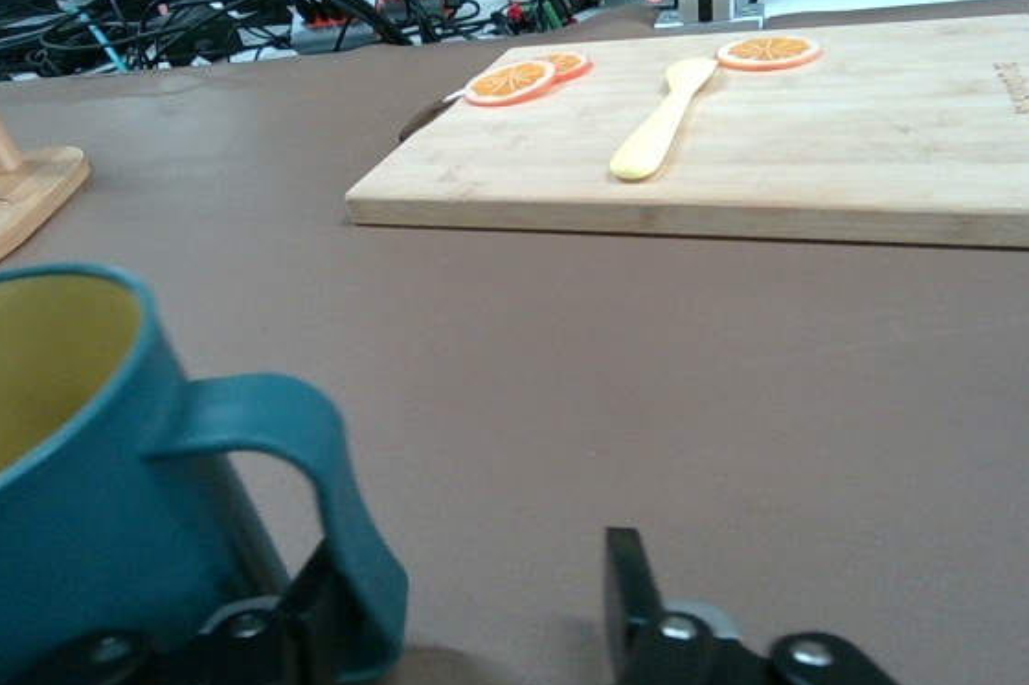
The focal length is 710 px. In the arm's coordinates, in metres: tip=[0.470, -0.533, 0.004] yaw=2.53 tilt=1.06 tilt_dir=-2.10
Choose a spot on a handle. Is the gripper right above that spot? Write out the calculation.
Handle: at (274, 414)
Where the gripper would land: (493, 619)
Error right in the image ≈ -0.020 m
Error up in the image ≈ -0.013 m (as if seen from straight overhead; perspective puts the point's pixel above the landing spot)
Image right, in the arm's axes = (cos(yaw), sin(yaw)) = (cos(2.53), sin(2.53)) = (-0.819, 0.574)
Image up, in the arm's axes = (-sin(yaw), cos(yaw)) = (-0.574, -0.819)
Move = error right * image right + error up * image up = -0.020 * (-0.819, 0.574) + (-0.013) * (-0.574, -0.819) = (0.024, -0.001) m
New position = tip + move = (0.470, -0.533) + (0.024, -0.001) = (0.494, -0.534) m
Distance to move = sqrt(0.024^2 + (-0.001)^2) = 0.024 m
Lined up (within 0.02 m)? 0.024 >= 0.02, so no
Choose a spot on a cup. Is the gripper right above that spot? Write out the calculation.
Cup: at (94, 509)
Where the gripper would land: (493, 619)
Error right in the image ≈ -0.040 m
Error up in the image ≈ -0.032 m (as if seen from straight overhead; perspective puts the point's pixel above the landing spot)
Image right, in the arm's axes = (cos(yaw), sin(yaw)) = (cos(2.53), sin(2.53)) = (-0.819, 0.574)
Image up, in the arm's axes = (-sin(yaw), cos(yaw)) = (-0.574, -0.819)
Move = error right * image right + error up * image up = -0.040 * (-0.819, 0.574) + (-0.032) * (-0.574, -0.819) = (0.051, 0.003) m
New position = tip + move = (0.470, -0.533) + (0.051, 0.003) = (0.521, -0.530) m
Distance to move = sqrt(0.051^2 + 0.003^2) = 0.051 m
Lined up (within 0.02 m)? 0.051 >= 0.02, so no
